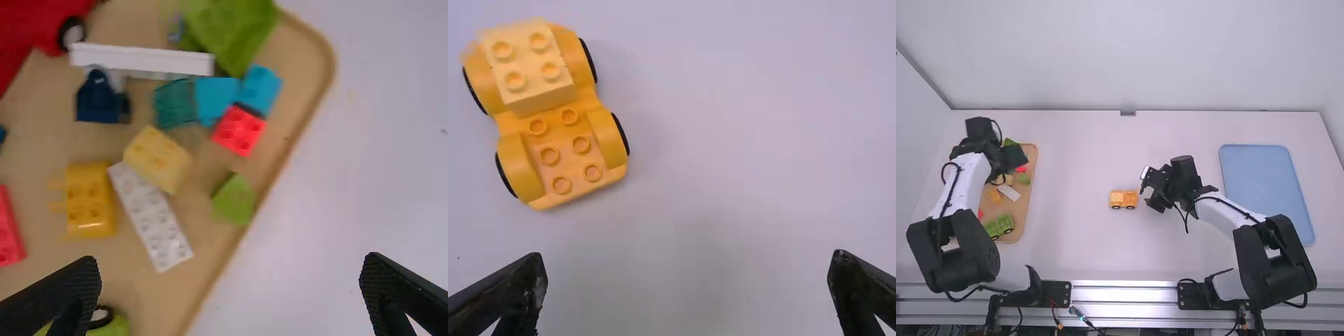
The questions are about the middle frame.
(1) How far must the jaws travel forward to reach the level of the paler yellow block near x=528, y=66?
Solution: 7.0 centimeters
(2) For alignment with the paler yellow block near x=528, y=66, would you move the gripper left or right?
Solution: left
